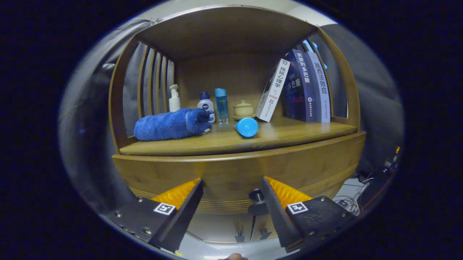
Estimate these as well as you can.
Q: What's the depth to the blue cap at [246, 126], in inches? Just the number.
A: 6.8
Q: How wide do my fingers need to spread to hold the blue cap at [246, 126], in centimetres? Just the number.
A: 3.3
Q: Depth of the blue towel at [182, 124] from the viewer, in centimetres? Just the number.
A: 20.3
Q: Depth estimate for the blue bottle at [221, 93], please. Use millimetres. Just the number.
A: 388
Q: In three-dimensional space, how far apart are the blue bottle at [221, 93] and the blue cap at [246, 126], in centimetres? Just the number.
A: 27.1
